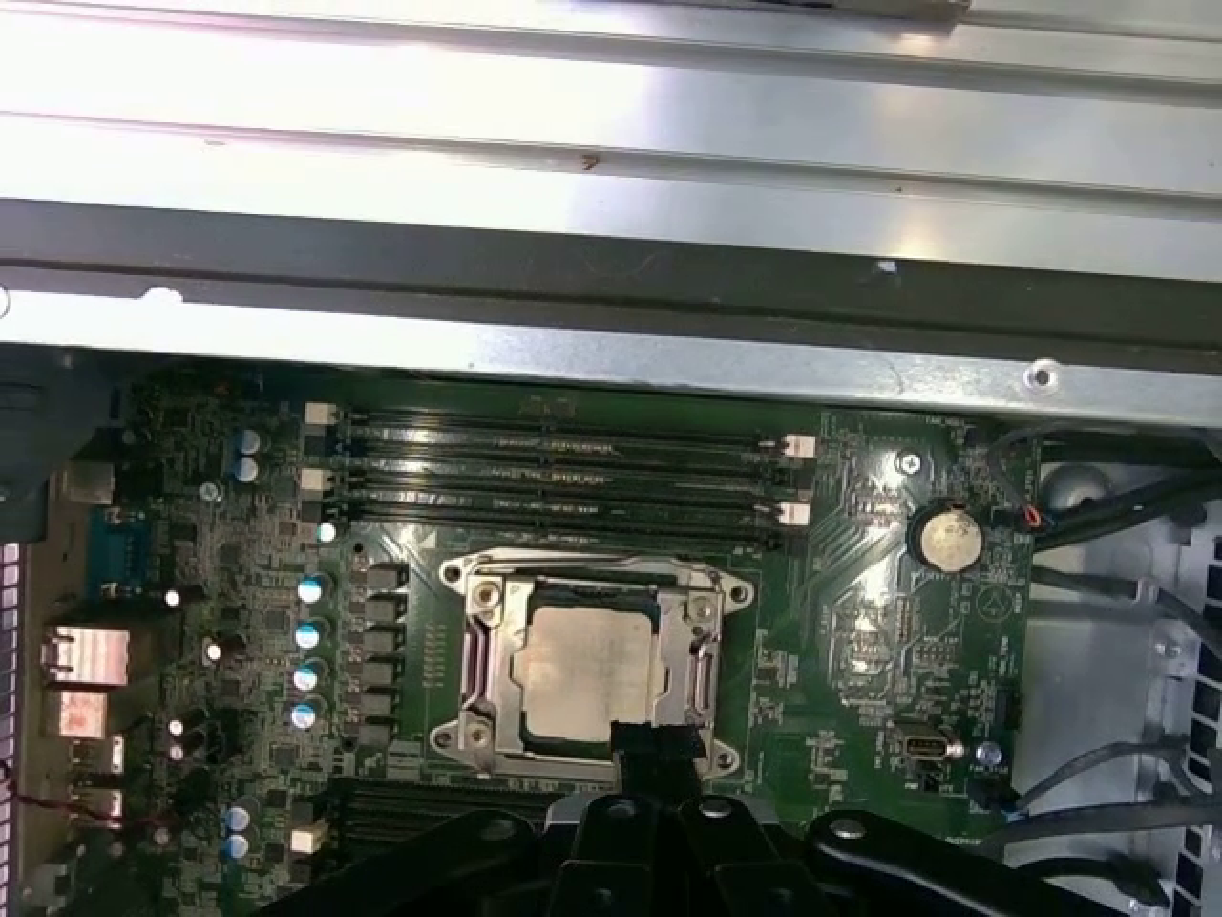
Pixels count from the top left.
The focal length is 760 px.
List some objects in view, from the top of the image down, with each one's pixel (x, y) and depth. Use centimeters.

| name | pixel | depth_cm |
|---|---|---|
| black cable | [1064, 447] | 26.3 |
| black cable | [1012, 491] | 24.7 |
| black cable | [1093, 520] | 25.9 |
| green motherboard | [400, 602] | 25.0 |
| black cable | [1173, 606] | 25.7 |
| silver CPU processor | [560, 648] | 24.5 |
| black cable | [1165, 749] | 25.8 |
| black cable | [1180, 776] | 25.8 |
| black cable | [1180, 812] | 18.6 |
| black cable | [1131, 877] | 26.0 |

